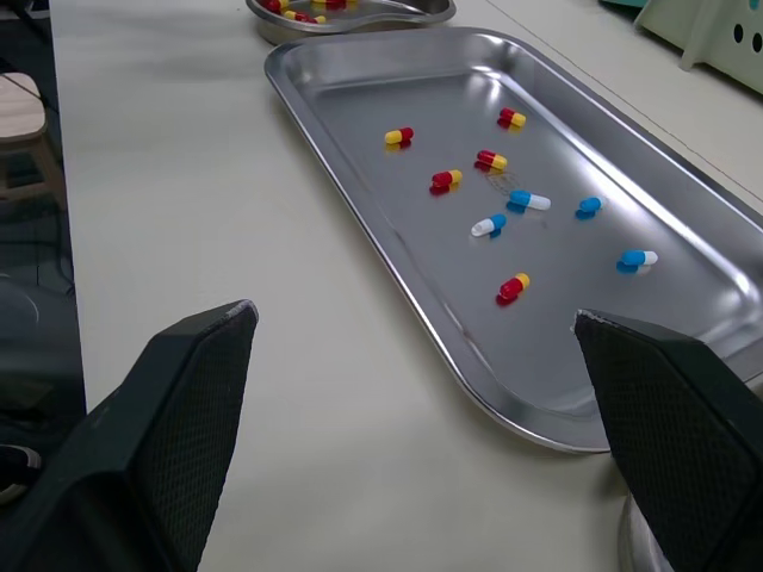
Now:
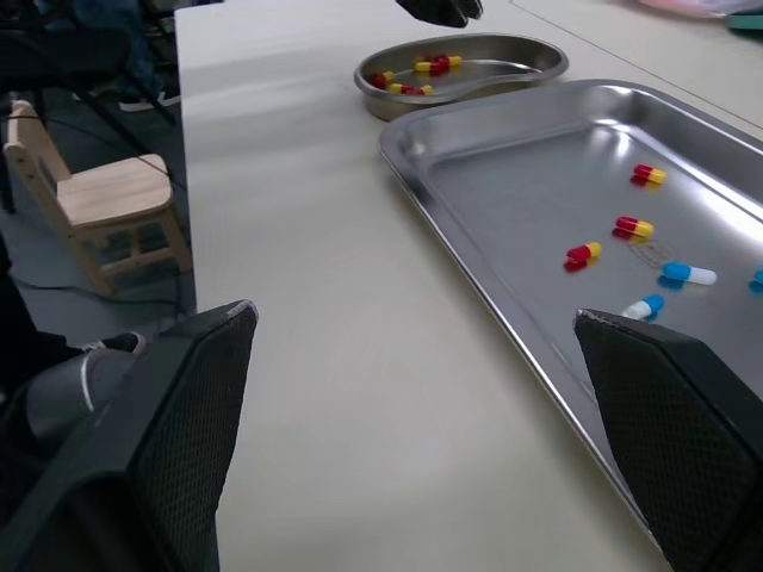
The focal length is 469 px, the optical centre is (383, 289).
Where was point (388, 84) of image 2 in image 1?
[282, 10]
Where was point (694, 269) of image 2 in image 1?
[533, 196]
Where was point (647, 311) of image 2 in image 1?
[491, 227]
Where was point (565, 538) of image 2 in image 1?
[402, 396]
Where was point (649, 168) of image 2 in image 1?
[512, 112]
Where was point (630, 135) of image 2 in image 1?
[500, 82]
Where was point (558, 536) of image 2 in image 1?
[396, 396]
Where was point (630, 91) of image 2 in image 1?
[502, 41]
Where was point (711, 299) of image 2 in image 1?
[544, 222]
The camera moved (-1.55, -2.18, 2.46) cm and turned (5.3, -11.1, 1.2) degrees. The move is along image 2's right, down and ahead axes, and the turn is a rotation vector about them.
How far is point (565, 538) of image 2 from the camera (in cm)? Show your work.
Same point in image 1: (402, 396)
Lens distortion: small
With the camera's turn undone = (402, 396) rotated by (-5.3, 11.1, -1.2) degrees = (500, 445)
Parallax in y = 445 - 538 = -93 px
Pixels from centre = 445 - 289 = 156 px
Depth = (focal length * move down - pixels from centre * move ahead) / parallax = (469 * (-2.18) - 156 * 2.46) / (-93) = (-1022.42 - 383.76) / (-93) = -1406.18 / (-93) = 15.1 cm
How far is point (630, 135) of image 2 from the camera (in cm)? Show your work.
Same point in image 1: (500, 82)
Lens distortion: small
With the camera's turn undone = (500, 82) rotated by (-5.3, 11.1, -1.2) degrees = (592, 117)
Parallax in x = 592 - 630 = -38 px
Pixels from centre = 592 - 383 = 209 px
Depth = (focal length * move right - pixels from centre * move ahead) / parallax = (469 * (-1.55) - 209 * 2.46) / (-38) = (-726.95 - 514.14) / (-38) = -1241.09 / (-38) = 32.7 cm
